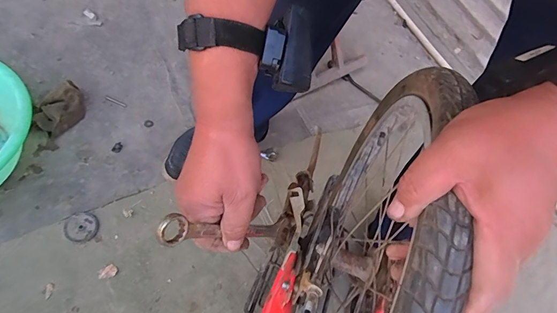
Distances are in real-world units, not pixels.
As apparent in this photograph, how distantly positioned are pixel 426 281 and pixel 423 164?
7.0 cm

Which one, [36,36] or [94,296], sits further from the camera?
[36,36]

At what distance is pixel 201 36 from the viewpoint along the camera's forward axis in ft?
0.930

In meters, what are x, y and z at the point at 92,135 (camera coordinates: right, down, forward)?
(-0.410, -0.047, 0.808)

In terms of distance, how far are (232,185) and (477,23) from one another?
1.277m

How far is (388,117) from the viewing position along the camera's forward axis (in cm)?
49.6

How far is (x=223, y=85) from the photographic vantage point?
29.6 cm

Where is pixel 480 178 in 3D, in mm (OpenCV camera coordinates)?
(118, 13, 213)

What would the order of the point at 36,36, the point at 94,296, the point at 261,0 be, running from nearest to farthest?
the point at 261,0 < the point at 94,296 < the point at 36,36

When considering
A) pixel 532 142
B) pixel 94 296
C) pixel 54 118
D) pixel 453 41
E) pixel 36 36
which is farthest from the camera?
pixel 453 41

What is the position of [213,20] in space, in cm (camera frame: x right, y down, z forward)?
(-4.9, -10.3, 27.7)

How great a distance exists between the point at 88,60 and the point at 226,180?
79.5cm

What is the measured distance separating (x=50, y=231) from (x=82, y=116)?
0.263 m

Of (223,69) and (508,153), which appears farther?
(223,69)

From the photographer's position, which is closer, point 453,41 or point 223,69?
point 223,69

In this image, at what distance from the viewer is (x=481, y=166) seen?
0.700 ft

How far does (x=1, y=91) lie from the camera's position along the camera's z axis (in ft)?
2.466

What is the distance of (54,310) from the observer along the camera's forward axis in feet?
2.034

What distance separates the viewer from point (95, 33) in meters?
0.978

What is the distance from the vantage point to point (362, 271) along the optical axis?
0.435 meters

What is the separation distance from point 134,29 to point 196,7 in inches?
32.81

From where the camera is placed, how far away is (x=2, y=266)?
0.634 m

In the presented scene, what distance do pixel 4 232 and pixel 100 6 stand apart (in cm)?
66.7
